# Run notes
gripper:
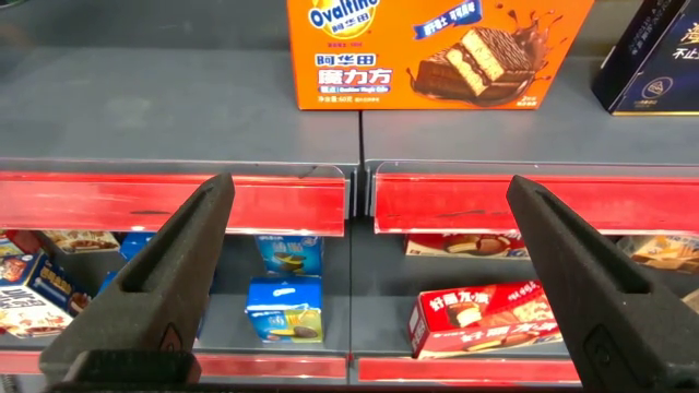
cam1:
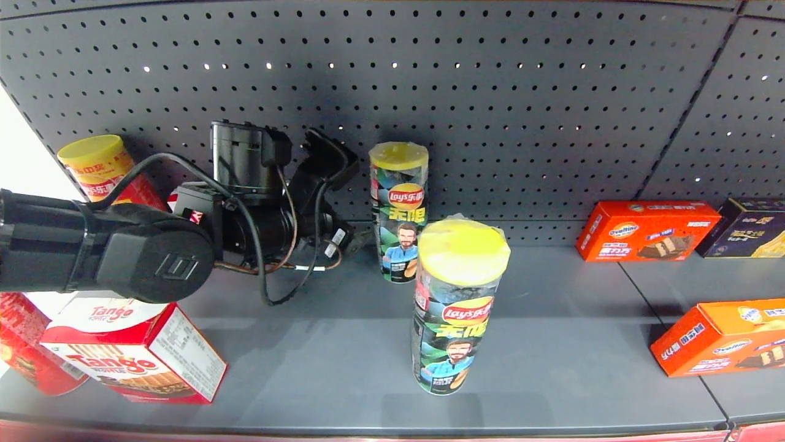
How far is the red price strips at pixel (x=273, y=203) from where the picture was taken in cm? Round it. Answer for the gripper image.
Roughly 24 centimetres.
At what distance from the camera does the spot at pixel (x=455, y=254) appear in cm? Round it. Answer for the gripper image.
Roughly 65 centimetres.
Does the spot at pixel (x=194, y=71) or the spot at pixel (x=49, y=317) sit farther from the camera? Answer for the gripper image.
The spot at pixel (x=49, y=317).
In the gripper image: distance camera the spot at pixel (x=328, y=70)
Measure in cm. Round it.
Roughly 24 centimetres.
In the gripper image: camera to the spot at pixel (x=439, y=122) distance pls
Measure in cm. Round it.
Roughly 26 centimetres.
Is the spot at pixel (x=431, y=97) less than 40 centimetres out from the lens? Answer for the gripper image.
Yes.
